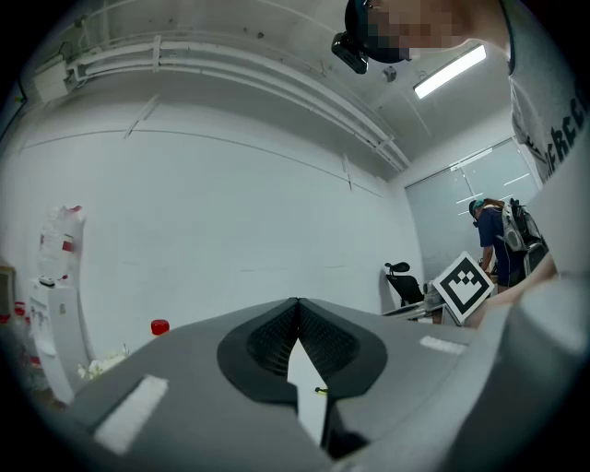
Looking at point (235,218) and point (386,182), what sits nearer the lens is point (235,218).
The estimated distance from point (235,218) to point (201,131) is 87 cm.
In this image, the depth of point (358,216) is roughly 158 cm.
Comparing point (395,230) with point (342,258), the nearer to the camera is point (342,258).
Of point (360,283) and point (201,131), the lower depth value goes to point (201,131).
